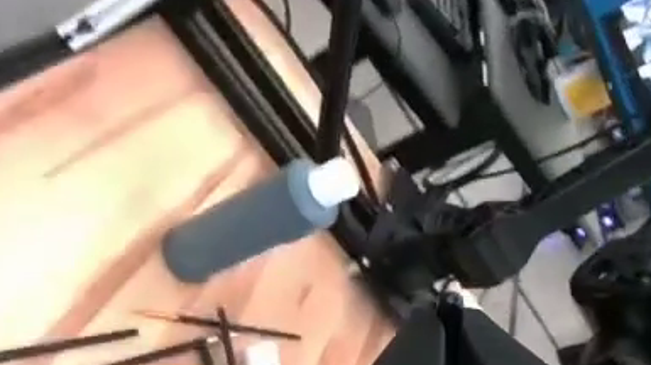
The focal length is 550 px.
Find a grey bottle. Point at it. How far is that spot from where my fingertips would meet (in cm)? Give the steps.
Where the fingertips would meet: at (448, 330), depth ≈ 10.9 cm
Grey bottle: at (252, 220), depth ≈ 36.7 cm
Forward = object depth − fingertip depth = 36.7 − 10.9 = 25.8 cm
Right of the fingertips ≈ -10.6 cm
Down from the fingertips ≈ -2.9 cm
Total distance = √(forward² + right² + down²) = √(25.8² + (-10.6)² + (-2.9)²) = 28.0 cm
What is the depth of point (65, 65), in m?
0.397
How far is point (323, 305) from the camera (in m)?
0.547
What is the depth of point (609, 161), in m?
0.534
